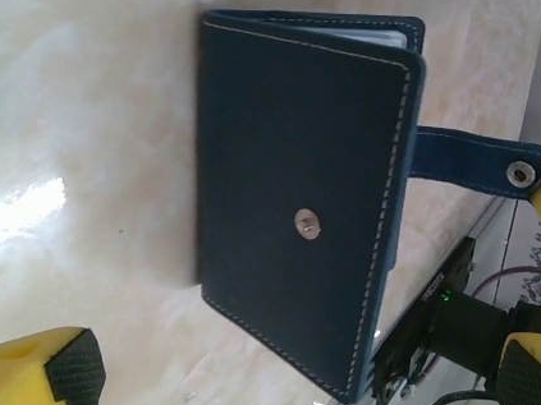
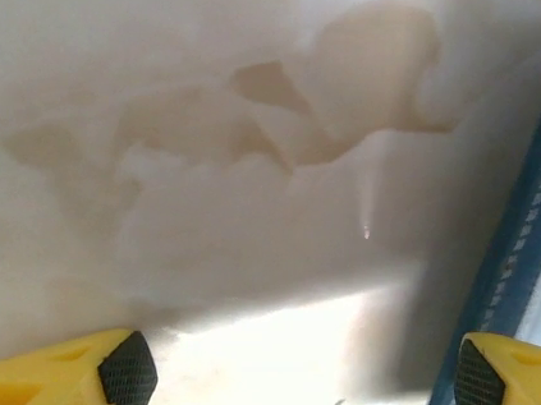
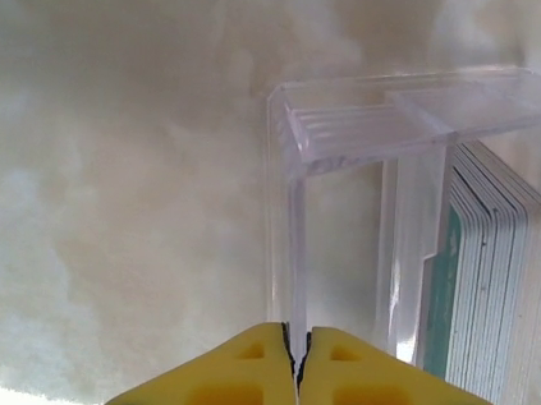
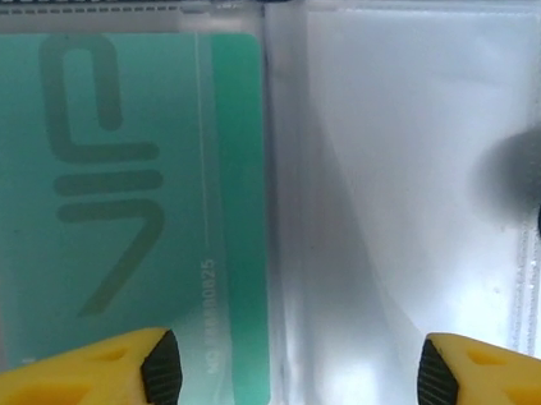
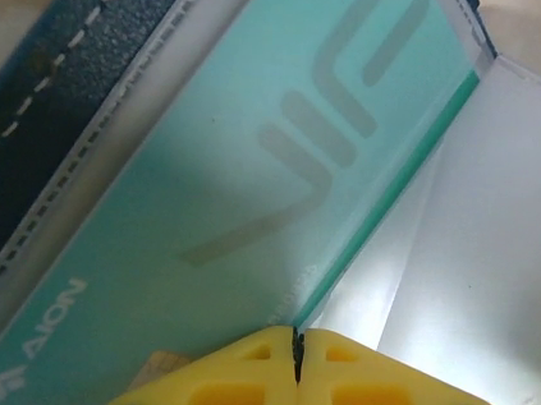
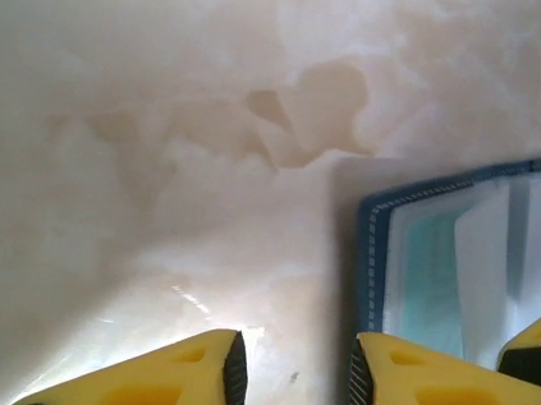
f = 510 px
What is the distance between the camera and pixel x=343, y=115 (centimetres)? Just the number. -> 13.6
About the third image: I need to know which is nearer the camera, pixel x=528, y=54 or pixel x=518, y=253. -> pixel x=518, y=253
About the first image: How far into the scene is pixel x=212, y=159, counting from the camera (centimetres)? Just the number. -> 16.6
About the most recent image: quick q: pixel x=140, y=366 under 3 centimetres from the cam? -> no
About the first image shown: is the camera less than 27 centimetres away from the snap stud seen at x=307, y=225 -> yes
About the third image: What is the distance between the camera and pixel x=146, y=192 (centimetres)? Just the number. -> 12.8
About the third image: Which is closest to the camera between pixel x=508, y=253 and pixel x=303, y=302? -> pixel x=508, y=253
